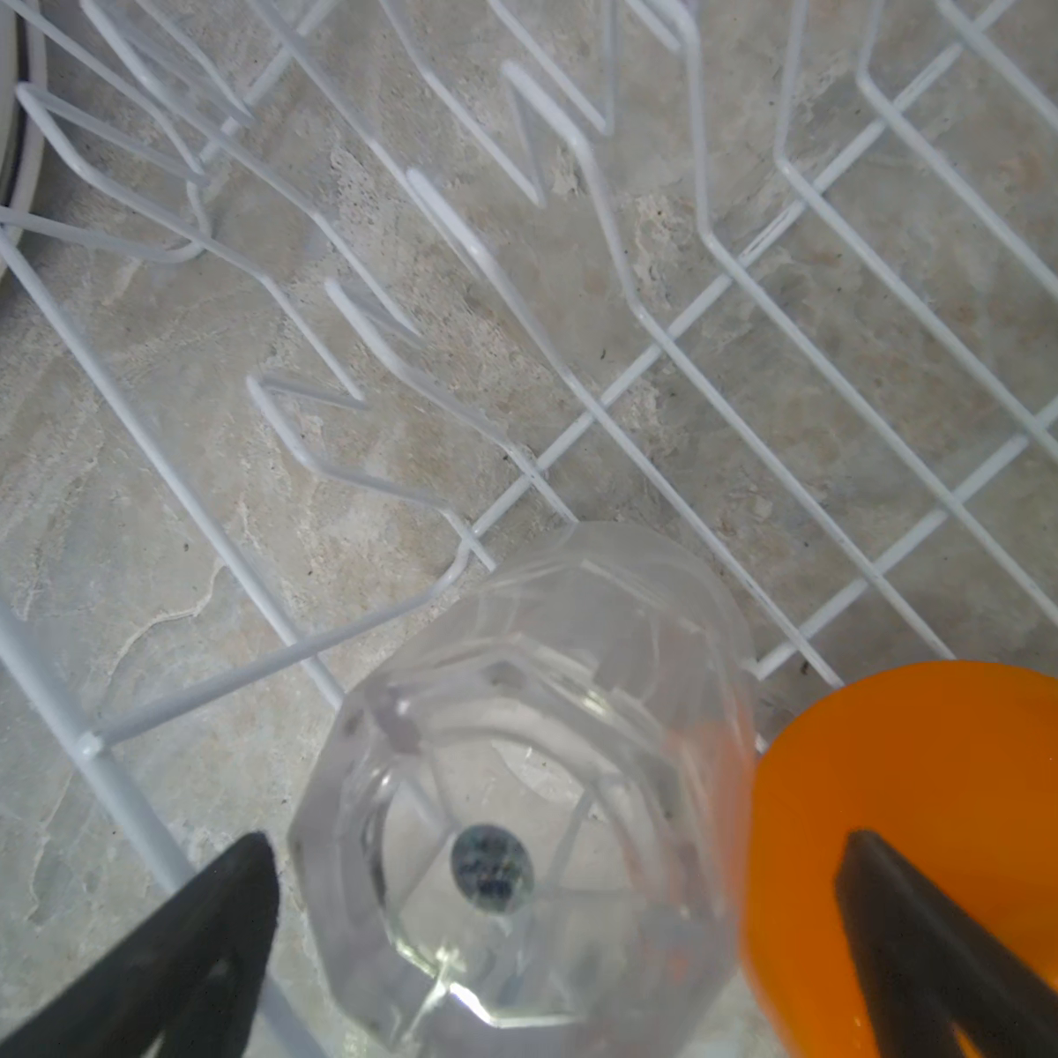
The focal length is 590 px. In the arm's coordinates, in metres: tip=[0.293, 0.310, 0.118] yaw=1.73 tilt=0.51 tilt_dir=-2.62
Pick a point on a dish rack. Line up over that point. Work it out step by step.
Dish rack: at (171, 82)
Going straight down, the gripper lands at: (550, 868)
Offset right in the image ≈ -0.160 m
Offset up in the image ≈ 0.206 m
Image right, in the arm's axes = (cos(yaw), sin(yaw)) = (cos(1.73), sin(1.73)) = (-0.159, 0.987)
Image up, in the arm's axes = (-sin(yaw), cos(yaw)) = (-0.987, -0.159)
Move = offset right × image right + offset up × image up = -0.160 × (-0.159, 0.987) + 0.206 × (-0.987, -0.159) = (-0.178, -0.191) m
Target = tip + move = (0.293, 0.310) + (-0.178, -0.191) = (0.115, 0.119) m
Length of the move = √((-0.178)² + (-0.191)²) = 0.261 m
Lined up already (within 0.02 m)? 0.261 ≥ 0.02, so no
